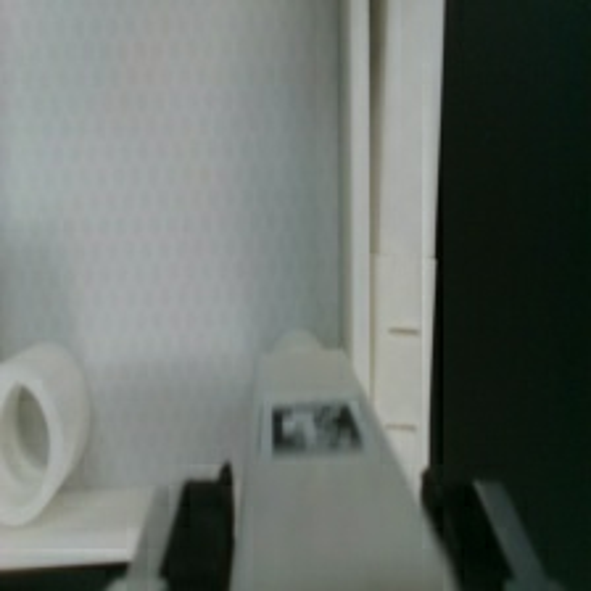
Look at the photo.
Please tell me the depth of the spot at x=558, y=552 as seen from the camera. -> 0.188 m
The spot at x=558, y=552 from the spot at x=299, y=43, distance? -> 0.171 m
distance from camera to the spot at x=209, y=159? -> 0.169 m
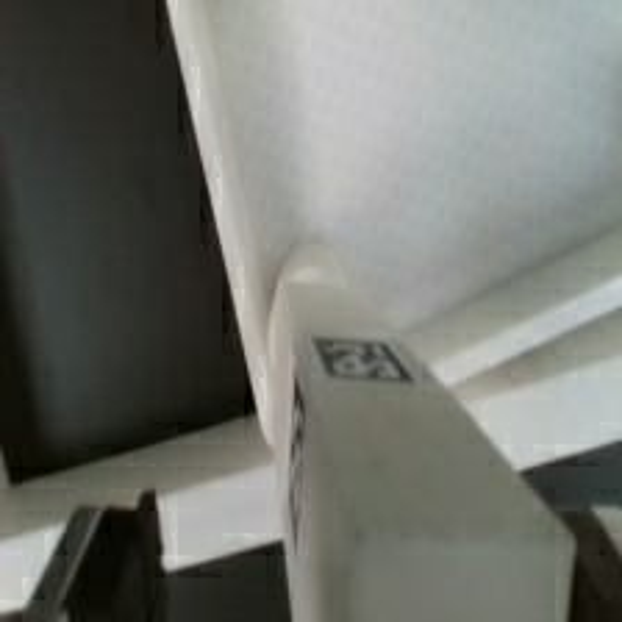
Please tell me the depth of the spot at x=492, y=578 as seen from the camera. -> 0.056 m
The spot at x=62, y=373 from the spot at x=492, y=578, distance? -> 0.207 m
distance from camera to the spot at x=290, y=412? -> 0.101 m
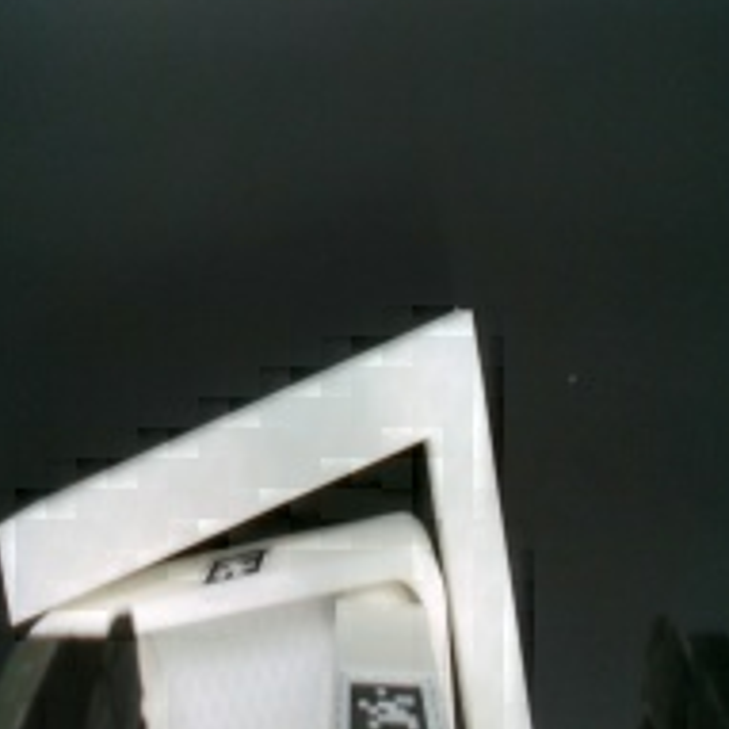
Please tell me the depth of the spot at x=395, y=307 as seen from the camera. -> 0.237 m
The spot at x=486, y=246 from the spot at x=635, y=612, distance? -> 0.101 m
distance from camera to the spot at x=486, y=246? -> 0.237 m
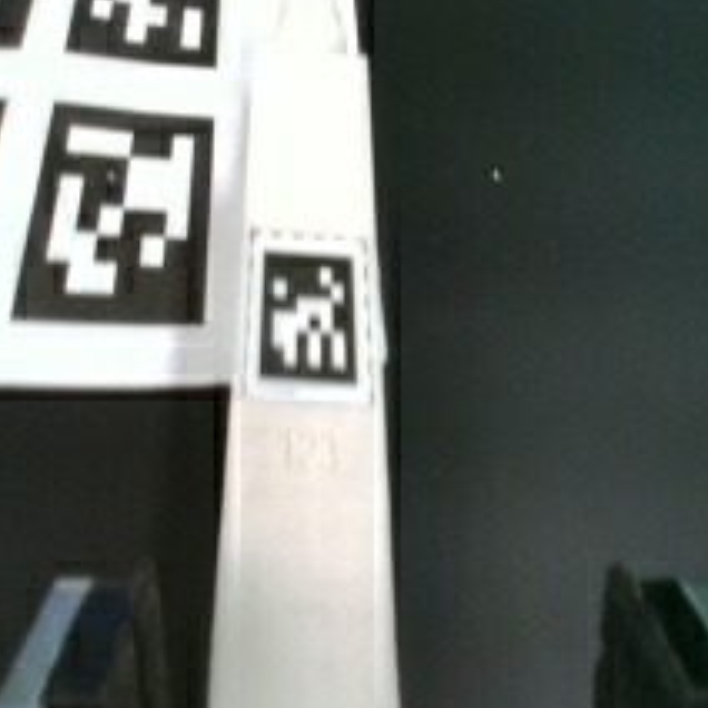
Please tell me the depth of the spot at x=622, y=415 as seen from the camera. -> 0.152 m
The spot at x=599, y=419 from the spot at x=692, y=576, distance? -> 0.031 m
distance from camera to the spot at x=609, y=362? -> 0.158 m
